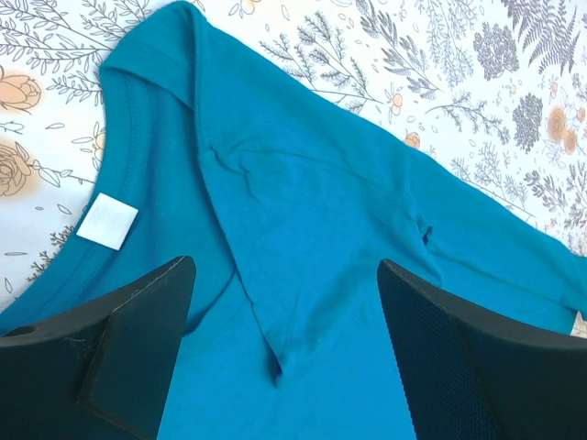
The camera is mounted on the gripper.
<question>How far must I translate sideways so my jaws align with the teal t-shirt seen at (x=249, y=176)? A rough figure will do.</question>
<answer>2 cm to the left</answer>
<question>How deep is the teal t-shirt relative to the fingertips, in the gripper's pointing direction? A rough figure will do.</question>
<answer>About 9 cm</answer>
